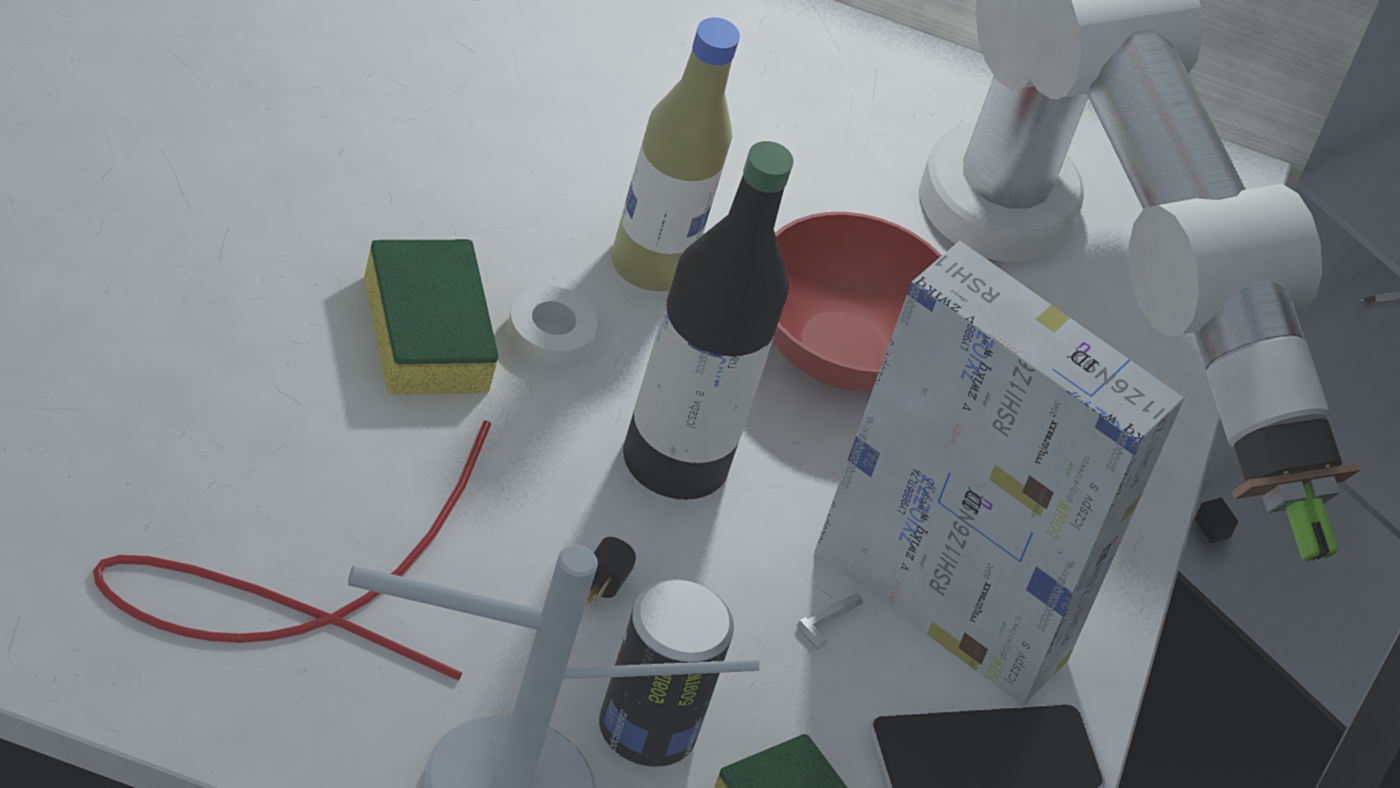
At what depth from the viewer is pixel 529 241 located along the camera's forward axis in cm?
308.4

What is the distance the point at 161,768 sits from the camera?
2.712m

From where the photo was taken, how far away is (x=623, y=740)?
277.7 cm

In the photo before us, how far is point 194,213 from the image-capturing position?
303.3 centimetres

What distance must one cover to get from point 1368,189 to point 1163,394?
1191mm

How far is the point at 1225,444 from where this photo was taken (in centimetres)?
422.4

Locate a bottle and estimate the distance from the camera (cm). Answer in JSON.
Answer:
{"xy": [678, 164], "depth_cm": 298.2}

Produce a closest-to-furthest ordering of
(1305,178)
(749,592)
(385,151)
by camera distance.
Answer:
(749,592), (385,151), (1305,178)

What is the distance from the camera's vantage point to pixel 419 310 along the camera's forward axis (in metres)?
2.964

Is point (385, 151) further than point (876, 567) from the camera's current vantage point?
Yes

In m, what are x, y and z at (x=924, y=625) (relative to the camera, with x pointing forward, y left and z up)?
(2.912, -0.153, -0.158)

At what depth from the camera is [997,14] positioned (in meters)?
3.054

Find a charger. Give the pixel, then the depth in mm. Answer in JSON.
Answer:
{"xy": [611, 567], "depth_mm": 2856}

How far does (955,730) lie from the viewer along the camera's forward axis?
2856 mm

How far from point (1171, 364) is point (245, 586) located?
73.6cm

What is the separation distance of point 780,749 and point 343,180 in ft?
1.883

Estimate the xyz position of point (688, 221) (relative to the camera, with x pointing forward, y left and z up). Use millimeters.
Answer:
(3027, 8, 122)

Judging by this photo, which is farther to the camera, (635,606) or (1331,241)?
(1331,241)

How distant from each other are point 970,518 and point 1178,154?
306mm
